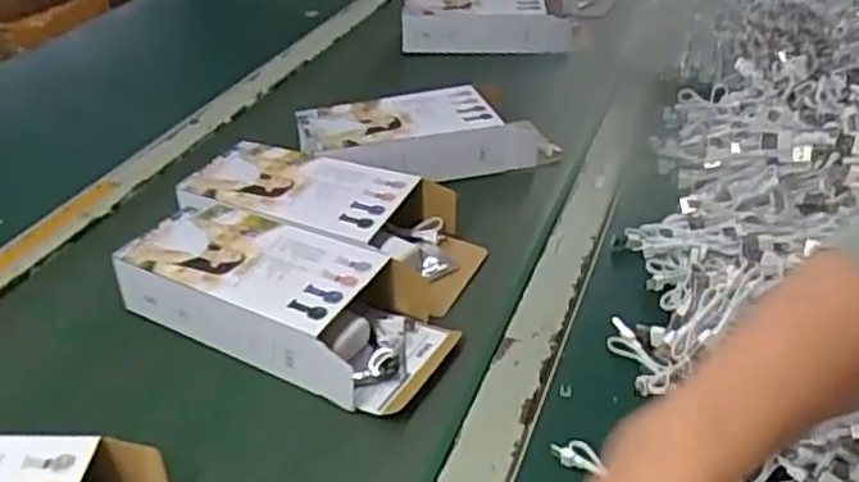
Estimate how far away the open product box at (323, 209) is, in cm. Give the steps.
Edges: (219, 154), (472, 278)
True size ≈ 23.9 cm
Size in the image = sqrt((472 - 219)^2 + (278 - 154)^2) = 282 px
Focal length ≈ 770 px
Depth = focal length * true size / size in the image = 770 * 23.9 / 282 = 65.3 cm
